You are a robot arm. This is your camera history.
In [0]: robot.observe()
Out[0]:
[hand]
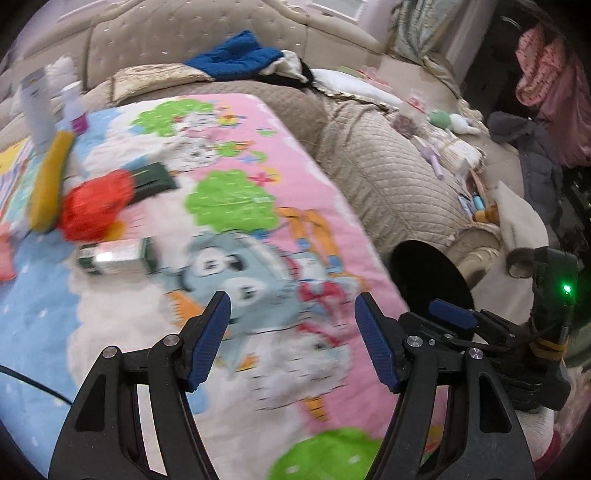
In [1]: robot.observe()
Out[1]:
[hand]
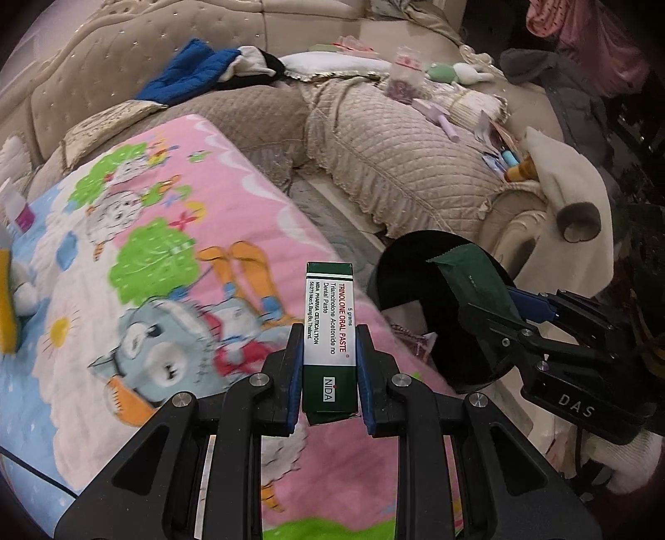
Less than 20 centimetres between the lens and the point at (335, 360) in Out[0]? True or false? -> True
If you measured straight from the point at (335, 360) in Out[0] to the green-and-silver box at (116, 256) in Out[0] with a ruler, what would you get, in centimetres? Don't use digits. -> Nineteen centimetres
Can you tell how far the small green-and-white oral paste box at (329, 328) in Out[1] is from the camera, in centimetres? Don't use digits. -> Eleven centimetres
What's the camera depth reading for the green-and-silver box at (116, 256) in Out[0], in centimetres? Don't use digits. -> Fourteen centimetres
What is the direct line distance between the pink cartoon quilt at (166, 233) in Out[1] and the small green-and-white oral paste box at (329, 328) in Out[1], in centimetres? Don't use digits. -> Nineteen centimetres
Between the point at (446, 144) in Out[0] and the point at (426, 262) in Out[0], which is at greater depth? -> The point at (446, 144) in Out[0]
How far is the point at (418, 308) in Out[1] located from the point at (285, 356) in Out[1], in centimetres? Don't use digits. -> Thirty-four centimetres
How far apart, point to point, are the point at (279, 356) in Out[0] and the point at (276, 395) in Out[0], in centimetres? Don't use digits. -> Three centimetres
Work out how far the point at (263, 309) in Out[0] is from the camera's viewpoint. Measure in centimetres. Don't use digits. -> Sixteen centimetres
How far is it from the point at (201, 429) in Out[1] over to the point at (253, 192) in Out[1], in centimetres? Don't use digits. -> Twenty-three centimetres
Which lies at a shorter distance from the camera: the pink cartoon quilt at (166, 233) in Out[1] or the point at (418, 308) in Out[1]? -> The pink cartoon quilt at (166, 233) in Out[1]
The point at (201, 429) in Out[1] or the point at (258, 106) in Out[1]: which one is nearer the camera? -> The point at (201, 429) in Out[1]
